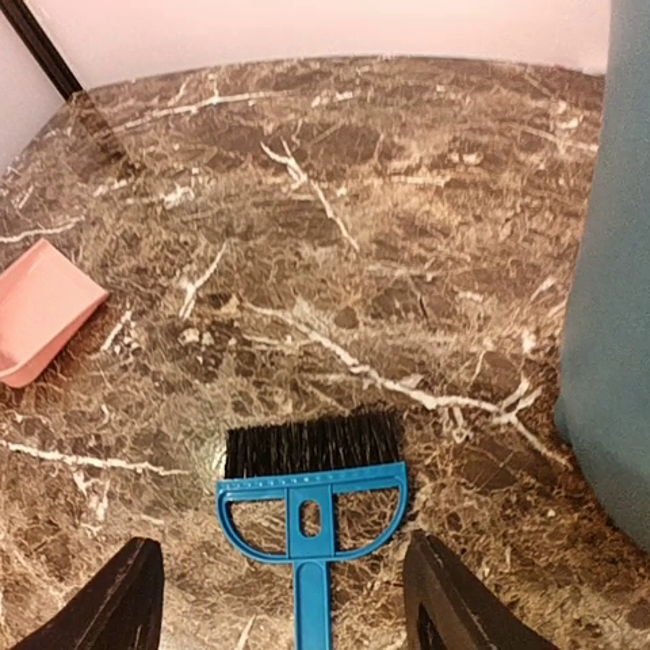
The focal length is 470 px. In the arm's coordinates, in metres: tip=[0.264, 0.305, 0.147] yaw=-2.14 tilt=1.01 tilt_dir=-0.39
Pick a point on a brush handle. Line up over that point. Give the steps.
Brush handle: pixel (313, 630)
Going straight down, the gripper lands at: (363, 568)
Gap right in the picture: about -0.027 m
Gap up in the picture: about -0.033 m
Picture right, in the arm's axes = (cos(yaw), sin(yaw)) = (cos(-2.14), sin(-2.14)) = (-0.539, -0.842)
Picture up, in the arm's axes = (-sin(yaw), cos(yaw)) = (0.842, -0.539)
Move = gap right * picture right + gap up * picture up = -0.027 * (-0.539, -0.842) + (-0.033) * (0.842, -0.539) = (-0.013, 0.041) m
Goal = tip + move = (0.264, 0.305) + (-0.013, 0.041) = (0.251, 0.346) m
Distance to move = sqrt((-0.013)^2 + 0.041^2) = 0.043 m
Lined up before the move (within 0.02 m)? 0.043 >= 0.02, so no
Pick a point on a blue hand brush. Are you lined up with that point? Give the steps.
Blue hand brush: pixel (298, 463)
Going straight down, the gripper lands at: (363, 568)
Gap right in the picture: about -0.034 m
Gap up in the picture: about 0.061 m
Picture right, in the arm's axes = (cos(yaw), sin(yaw)) = (cos(-2.14), sin(-2.14)) = (-0.539, -0.842)
Picture up, in the arm's axes = (-sin(yaw), cos(yaw)) = (0.842, -0.539)
Move = gap right * picture right + gap up * picture up = -0.034 * (-0.539, -0.842) + 0.061 * (0.842, -0.539) = (0.070, -0.004) m
Goal = tip + move = (0.264, 0.305) + (0.070, -0.004) = (0.334, 0.301) m
Distance to move = sqrt(0.070^2 + (-0.004)^2) = 0.070 m
Lined up (within 0.02 m)? 0.070 >= 0.02, so no
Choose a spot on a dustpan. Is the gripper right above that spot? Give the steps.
Dustpan: pixel (37, 305)
Going straight down, the gripper lands at: (363, 568)
Gap right in the picture: about -0.288 m
Gap up in the picture: about 0.218 m
Picture right, in the arm's axes = (cos(yaw), sin(yaw)) = (cos(-2.14), sin(-2.14)) = (-0.539, -0.842)
Picture up, in the arm's axes = (-sin(yaw), cos(yaw)) = (0.842, -0.539)
Move = gap right * picture right + gap up * picture up = -0.288 * (-0.539, -0.842) + 0.218 * (0.842, -0.539) = (0.339, 0.125) m
Goal = tip + move = (0.264, 0.305) + (0.339, 0.125) = (0.603, 0.430) m
Distance to move = sqrt(0.339^2 + 0.125^2) = 0.361 m
Lined up (within 0.02 m)? 0.361 >= 0.02, so no
